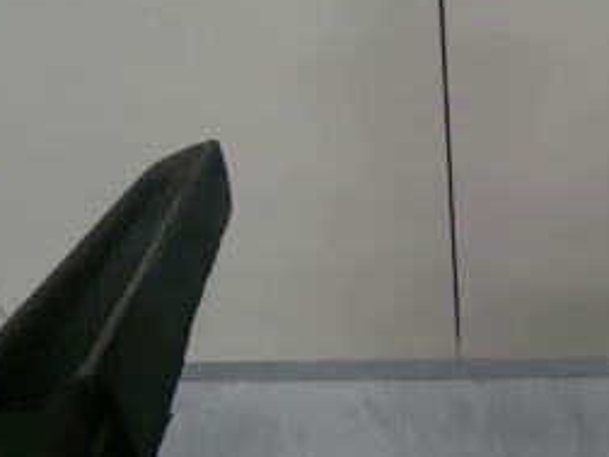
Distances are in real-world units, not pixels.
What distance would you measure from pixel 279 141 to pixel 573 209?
0.235 m

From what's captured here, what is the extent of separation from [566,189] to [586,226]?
46 millimetres

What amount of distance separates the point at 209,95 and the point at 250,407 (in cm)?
44.9

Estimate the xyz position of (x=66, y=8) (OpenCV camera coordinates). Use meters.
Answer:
(-0.147, -0.140, 0.538)

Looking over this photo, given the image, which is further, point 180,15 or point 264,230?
point 264,230

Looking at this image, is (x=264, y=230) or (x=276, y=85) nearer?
(x=276, y=85)

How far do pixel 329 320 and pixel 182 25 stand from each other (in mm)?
320

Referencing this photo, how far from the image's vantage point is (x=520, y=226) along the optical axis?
0.628 meters

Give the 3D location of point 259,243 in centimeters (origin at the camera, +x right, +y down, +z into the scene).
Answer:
(-3.4, 1.2, 67.9)

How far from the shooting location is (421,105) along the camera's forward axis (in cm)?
55.4

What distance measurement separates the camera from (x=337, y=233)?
0.659 m

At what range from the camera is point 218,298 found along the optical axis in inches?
29.06

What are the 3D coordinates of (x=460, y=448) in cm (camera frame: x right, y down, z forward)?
(16.6, 23.5, 83.9)

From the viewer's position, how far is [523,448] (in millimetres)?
827

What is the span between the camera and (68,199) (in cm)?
66.6

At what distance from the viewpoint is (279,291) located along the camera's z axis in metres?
0.724

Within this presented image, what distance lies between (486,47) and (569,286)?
10.32 inches

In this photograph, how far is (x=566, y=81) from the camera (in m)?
0.520

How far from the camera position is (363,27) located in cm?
51.4

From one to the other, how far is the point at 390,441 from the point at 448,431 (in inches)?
2.48
